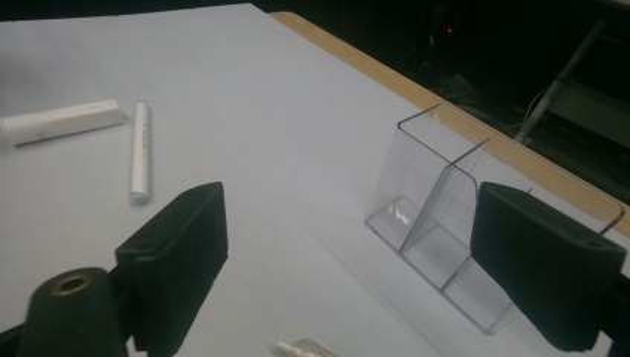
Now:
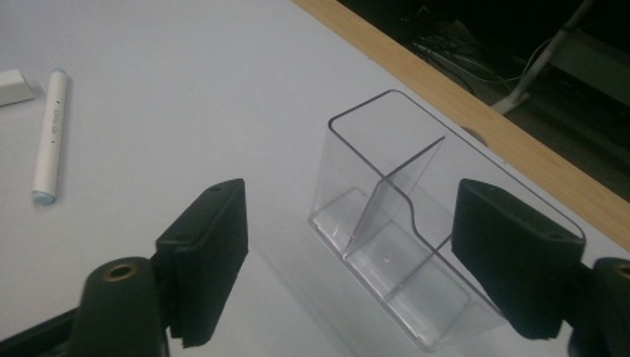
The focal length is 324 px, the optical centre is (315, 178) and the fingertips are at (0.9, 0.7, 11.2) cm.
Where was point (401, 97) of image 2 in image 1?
[451, 108]
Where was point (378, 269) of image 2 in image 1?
[431, 263]
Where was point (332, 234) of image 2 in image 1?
[386, 234]
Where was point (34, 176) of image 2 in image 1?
[132, 181]
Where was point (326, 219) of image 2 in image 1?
[380, 222]
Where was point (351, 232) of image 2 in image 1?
[406, 232]
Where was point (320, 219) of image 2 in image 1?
[375, 221]
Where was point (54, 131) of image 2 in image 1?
[144, 147]
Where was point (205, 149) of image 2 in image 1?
[268, 163]
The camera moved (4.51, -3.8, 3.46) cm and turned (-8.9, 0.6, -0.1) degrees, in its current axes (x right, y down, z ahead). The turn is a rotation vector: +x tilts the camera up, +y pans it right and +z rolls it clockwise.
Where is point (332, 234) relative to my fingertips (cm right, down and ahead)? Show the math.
Same point in image 1: (386, 234)
Lens distortion: small
With the camera's turn undone = (386, 234) rotated by (8.9, -0.6, 0.1) degrees = (381, 183)
Parallax in y = 183 − 234 = -51 px
Pixels from centre = 183 − 178 = 5 px
Depth = (focal length × move down − pixels from centre × move ahead) ÷ parallax = (324 × (-3.8) − 5 × 3.46) ÷ (-51) = (-1231.2 − 17.3) ÷ (-51) = -1248.5 ÷ (-51) = 24.5 cm
Right of the camera = (x − centre x) × depth ÷ focal length = (332 − 315) × 24.5 ÷ 324 = 1.3 cm
Down from the camera = (y − centre y) × depth ÷ focal length = (234 − 178) × 24.5 ÷ 324 = 4.2 cm
From the fingertips = (right, down, depth) − fingertips = (1.3, 4.2, 24.5) − (0.9, 0.7, 11.2) = (0.4, 3.5, 13.3) cm
Between the fingers? no
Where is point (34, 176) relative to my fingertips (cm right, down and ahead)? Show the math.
Same point in image 1: (132, 181)
Lens distortion: small
With the camera's turn undone = (132, 181) rotated by (8.9, -0.6, 0.1) degrees = (126, 130)
Parallax in x = 126 − 34 = 92 px
Pixels from centre = 126 − 315 = -189 px
Depth = (focal length × move right − pixels from centre × move ahead) ÷ parallax = (324 × 4.51 − (-189) × 3.46) ÷ 92 = (1461.24 − (-653.94)) ÷ 92 = 2115.18 ÷ 92 = 23.0 cm
Right of the camera = (x − centre x) × depth ÷ focal length = (34 − 315) × 23.0 ÷ 324 = -19.9 cm
Down from the camera = (y − centre y) × depth ÷ focal length = (176 − 178) × 23.0 ÷ 324 = -0.1 cm
From the fingertips = (right, down, depth) − fingertips = (-19.9, -0.1, 23.0) − (0.9, 0.7, 11.2) = (-20.8, -0.8, 11.8) cm
Between the fingers? no
